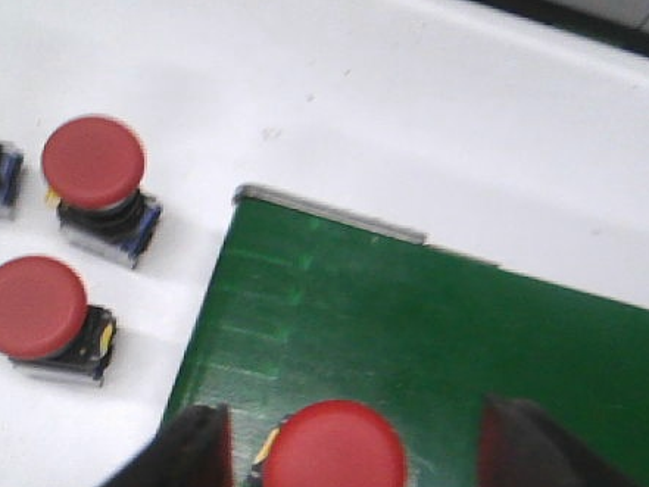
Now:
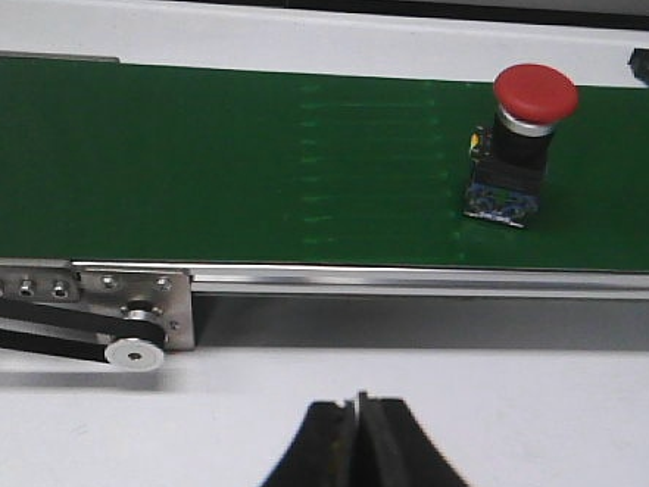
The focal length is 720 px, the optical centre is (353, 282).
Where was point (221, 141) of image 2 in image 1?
hidden
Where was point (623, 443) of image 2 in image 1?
out of view
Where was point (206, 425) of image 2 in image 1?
out of view
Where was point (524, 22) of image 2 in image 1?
out of view
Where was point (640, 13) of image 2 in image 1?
out of view
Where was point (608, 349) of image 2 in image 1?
out of view
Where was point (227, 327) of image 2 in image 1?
out of view
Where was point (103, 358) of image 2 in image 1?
out of view
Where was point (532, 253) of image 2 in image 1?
out of view
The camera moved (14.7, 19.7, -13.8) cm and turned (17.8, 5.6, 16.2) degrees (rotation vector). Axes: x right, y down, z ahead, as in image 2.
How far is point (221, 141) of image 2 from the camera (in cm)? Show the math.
Match in image 1: hidden, so can't triangulate
Estimated depth ≈ 39.2 cm
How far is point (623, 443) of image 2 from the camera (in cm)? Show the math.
Match in image 1: out of view, so can't triangulate
Estimated depth ≈ 38.3 cm
